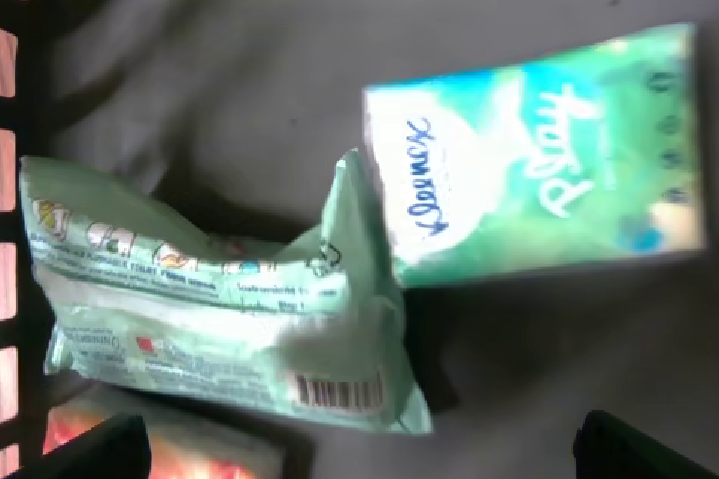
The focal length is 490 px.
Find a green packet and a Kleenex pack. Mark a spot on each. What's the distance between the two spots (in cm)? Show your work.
Green packet: pixel (220, 323), depth ≈ 12.6 cm
Kleenex pack: pixel (540, 157), depth ≈ 11.8 cm
Gap in the image plane ≈ 9.1 cm
Depth gap = 12.6 - 11.8 = 0.8 cm
Total distance = sqrt(gap in the image plane^2 + depth gap^2) = sqrt(9.1^2 + 0.8^2) = 9.1 cm
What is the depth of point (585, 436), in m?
0.089
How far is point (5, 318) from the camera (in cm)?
15.9
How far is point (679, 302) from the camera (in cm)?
14.1
